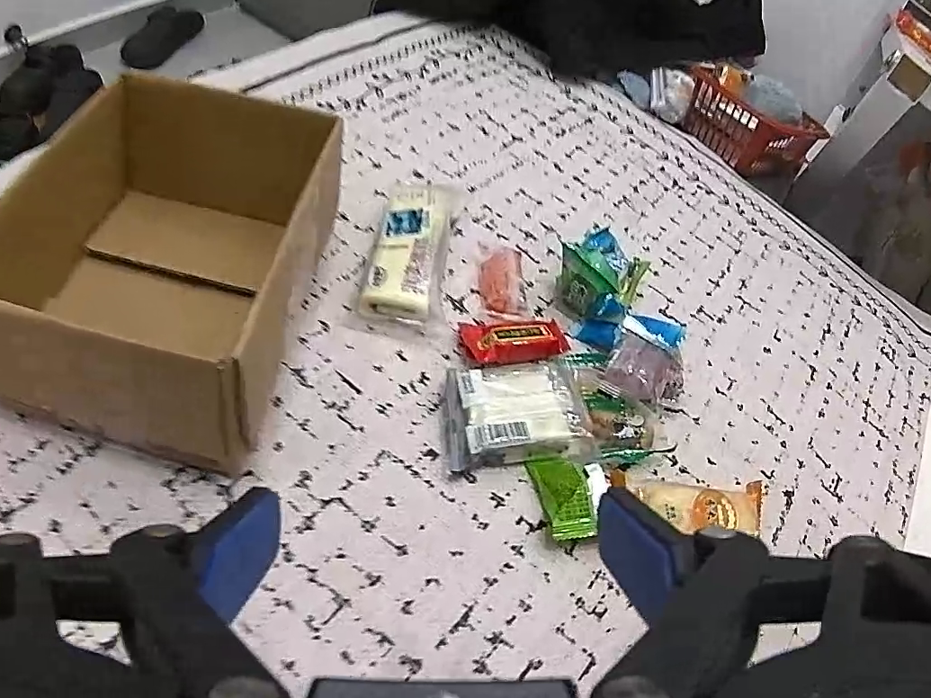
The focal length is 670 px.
Prompt: Point to a long white packet. If something is missing from the image, reply 'NOT_FOUND'.
Response: (407, 256)

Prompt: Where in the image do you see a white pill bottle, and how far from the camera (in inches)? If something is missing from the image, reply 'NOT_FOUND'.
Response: NOT_FOUND

Prompt: Depth reading at the patterned blanket near (763, 243)? Reply in plain English. If something is missing from the image, reply 'NOT_FOUND'.
Response: I'd estimate 23.2 in.

Prompt: At which pixel can you see a cardboard box, and how far away, in inches? If something is missing from the image, reply 'NOT_FOUND'.
Response: (106, 360), 10.0 in

